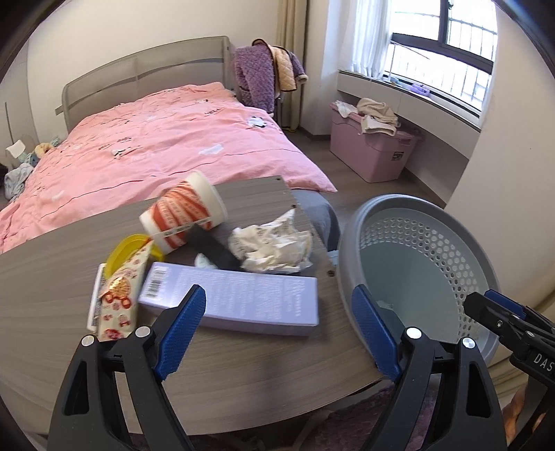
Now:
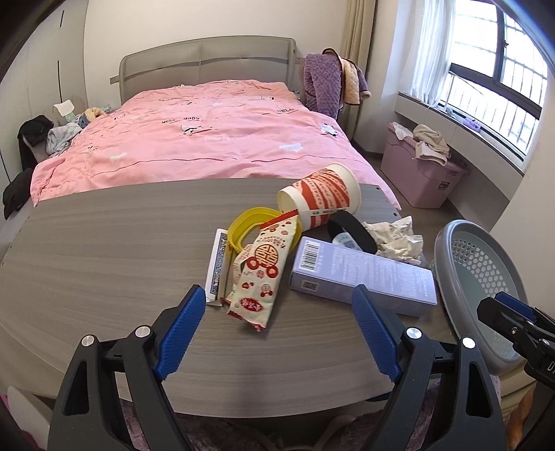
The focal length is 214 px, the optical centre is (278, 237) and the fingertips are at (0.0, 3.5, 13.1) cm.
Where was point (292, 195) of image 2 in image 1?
[144, 220]
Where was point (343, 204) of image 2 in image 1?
[200, 215]
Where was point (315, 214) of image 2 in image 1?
[169, 235]
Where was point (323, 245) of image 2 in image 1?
[171, 268]
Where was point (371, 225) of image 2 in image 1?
[239, 231]
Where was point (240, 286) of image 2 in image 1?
[102, 319]
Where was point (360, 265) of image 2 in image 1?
[205, 286]
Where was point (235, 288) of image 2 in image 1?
[99, 321]
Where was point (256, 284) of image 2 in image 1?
[114, 316]
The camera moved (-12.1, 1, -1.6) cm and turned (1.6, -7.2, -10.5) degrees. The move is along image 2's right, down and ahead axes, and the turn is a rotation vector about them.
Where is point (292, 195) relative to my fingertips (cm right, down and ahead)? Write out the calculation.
Match in image 1: (144, 220)
Lens distortion: too large to triangulate
Depth by eye ≈ 21.8 cm
Right of the camera = (x − centre x) × depth / focal length = (292 − 278) × 21.8 / 214 = 1.4 cm
Down from the camera = (y − centre y) × depth / focal length = (195 − 237) × 21.8 / 214 = -4.3 cm
Offset = (right, down, depth) − fingertips = (1.4, -4.3, 21.8) − (0.0, 3.5, 13.1) = (1.4, -7.8, 8.7) cm
Between the fingers? no
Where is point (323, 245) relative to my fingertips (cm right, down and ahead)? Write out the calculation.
Match in image 1: (171, 268)
Lens distortion: too large to triangulate
Depth by eye ≈ 20.1 cm
Right of the camera = (x − centre x) × depth / focal length = (323 − 278) × 20.1 / 214 = 4.2 cm
Down from the camera = (y − centre y) × depth / focal length = (245 − 237) × 20.1 / 214 = 0.8 cm
Offset = (right, down, depth) − fingertips = (4.2, 0.8, 20.1) − (0.0, 3.5, 13.1) = (4.2, -2.7, 7.0) cm
Between the fingers? no
